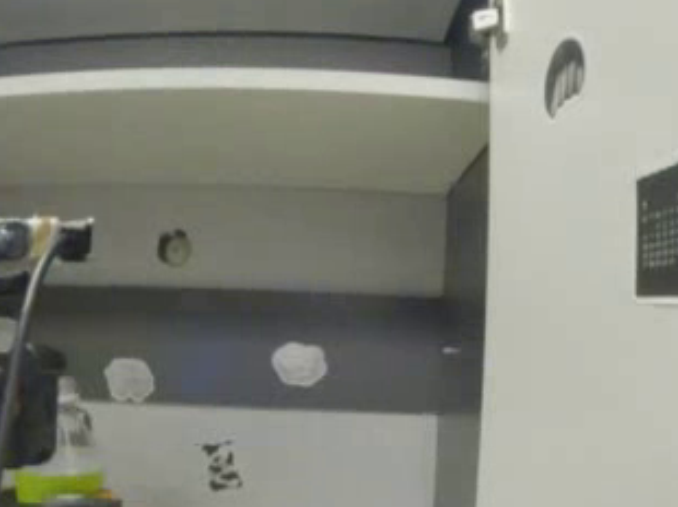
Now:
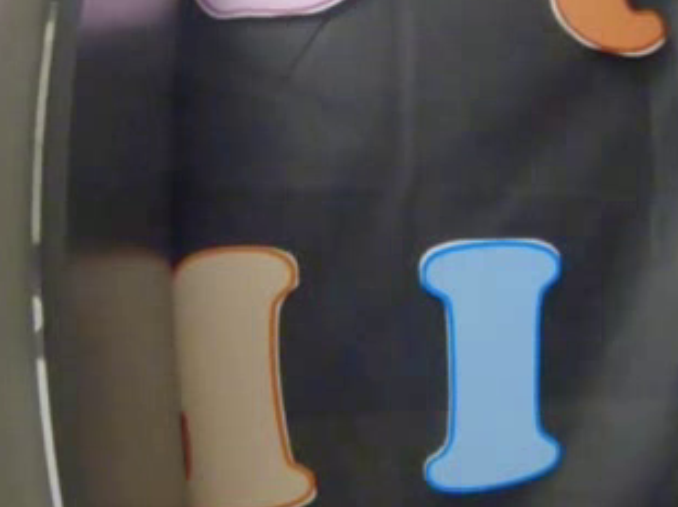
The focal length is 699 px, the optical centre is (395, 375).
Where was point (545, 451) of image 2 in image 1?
out of view
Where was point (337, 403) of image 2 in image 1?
hidden
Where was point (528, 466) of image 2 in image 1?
out of view
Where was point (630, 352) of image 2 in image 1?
out of view
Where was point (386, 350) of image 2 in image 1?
hidden
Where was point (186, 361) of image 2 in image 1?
hidden
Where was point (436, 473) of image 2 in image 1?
out of view
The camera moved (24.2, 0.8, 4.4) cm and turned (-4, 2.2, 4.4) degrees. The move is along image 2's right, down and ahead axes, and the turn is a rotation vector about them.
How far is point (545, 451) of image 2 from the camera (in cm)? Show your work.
Match in image 1: out of view, so can't triangulate
Depth by eye: about 81.2 cm
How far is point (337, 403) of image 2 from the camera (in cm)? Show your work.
Match in image 1: hidden, so can't triangulate
Depth by eye: about 75.9 cm
